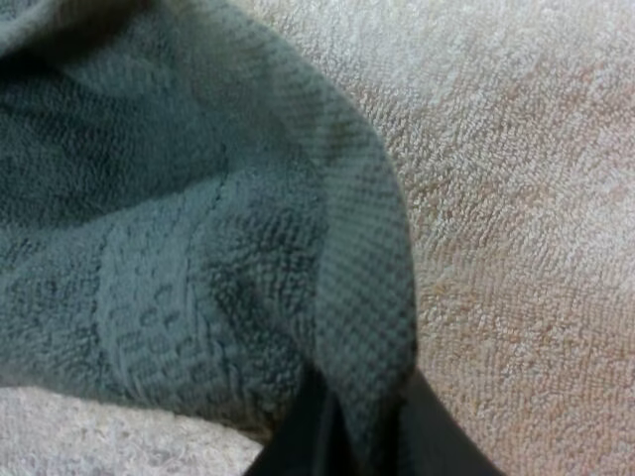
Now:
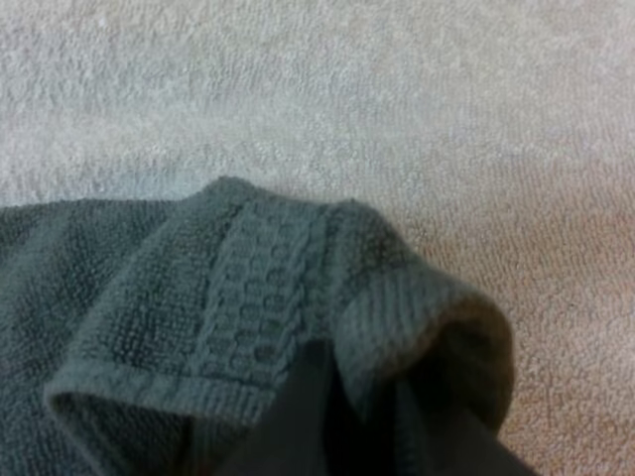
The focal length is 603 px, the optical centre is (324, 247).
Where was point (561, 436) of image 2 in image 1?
out of view
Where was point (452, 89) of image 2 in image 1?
out of view
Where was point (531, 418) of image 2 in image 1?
out of view
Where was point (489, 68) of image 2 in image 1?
out of view
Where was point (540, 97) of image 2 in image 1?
out of view
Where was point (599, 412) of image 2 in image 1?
out of view
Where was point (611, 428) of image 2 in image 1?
out of view
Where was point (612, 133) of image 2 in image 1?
out of view
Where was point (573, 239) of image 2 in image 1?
out of view
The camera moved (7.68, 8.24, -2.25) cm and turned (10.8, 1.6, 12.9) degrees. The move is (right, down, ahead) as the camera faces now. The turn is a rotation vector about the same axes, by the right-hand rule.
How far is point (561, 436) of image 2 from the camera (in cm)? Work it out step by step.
Same point in image 1: out of view, so can't triangulate
Estimated depth ≈ 21.0 cm
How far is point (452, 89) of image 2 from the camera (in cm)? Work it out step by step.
Same point in image 1: out of view, so can't triangulate
Estimated depth ≈ 23.5 cm
